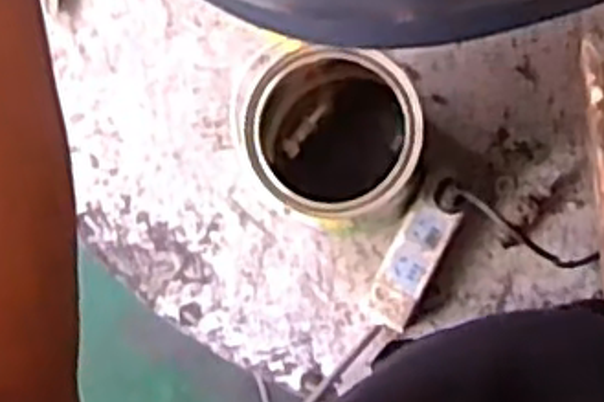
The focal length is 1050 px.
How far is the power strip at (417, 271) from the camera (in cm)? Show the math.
Edge pixels: (438, 206), (376, 324)
True span: about 13.5 cm
Span in pixels = sqrt((438 - 376)^2 + (324 - 206)^2) = 133 px
Distance from the camera = focal length * true span / span in pixels = 1050 * 13.5 / 133 = 106.6 cm
